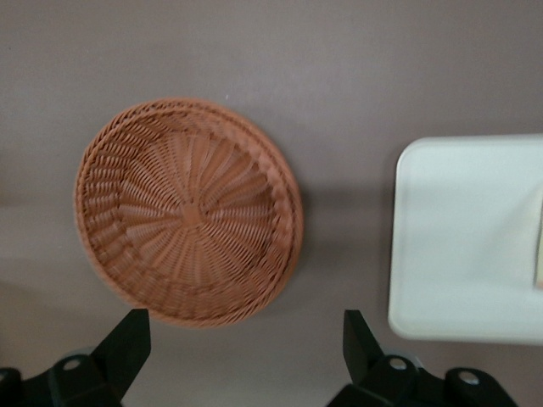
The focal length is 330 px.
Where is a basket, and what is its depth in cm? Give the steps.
Location: (189, 216)
Endpoints: (188, 98), (188, 326)
Apparent size = 326 − 98 = 228 px
Real size ≈ 28.8 cm
Distance = focal length × real size ÷ apparent size = 330 × 28.8 ÷ 228 = 41.7 cm
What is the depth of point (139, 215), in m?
0.455
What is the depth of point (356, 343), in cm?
12.2
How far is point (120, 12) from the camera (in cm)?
41.0
